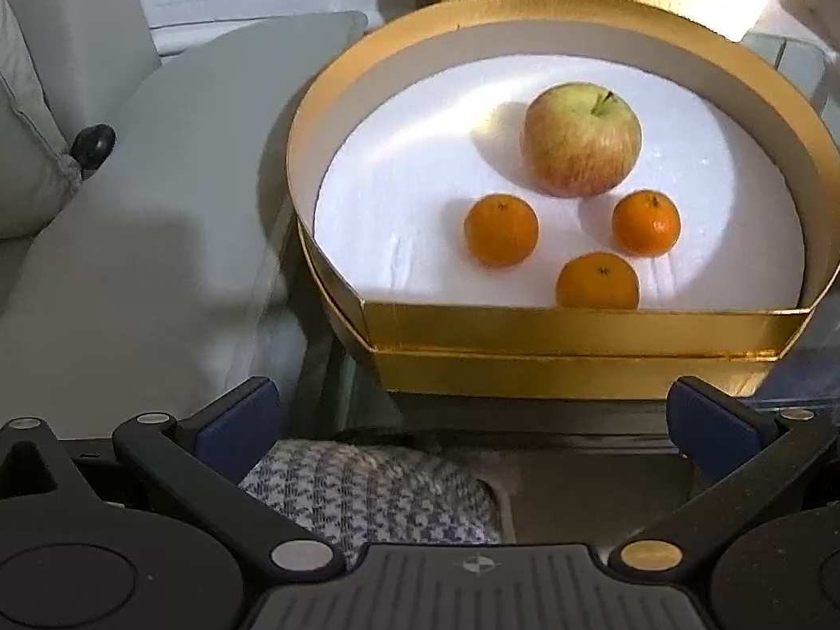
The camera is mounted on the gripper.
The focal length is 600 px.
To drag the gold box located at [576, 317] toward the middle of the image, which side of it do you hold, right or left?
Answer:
left
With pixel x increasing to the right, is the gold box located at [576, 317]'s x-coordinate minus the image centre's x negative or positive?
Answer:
positive
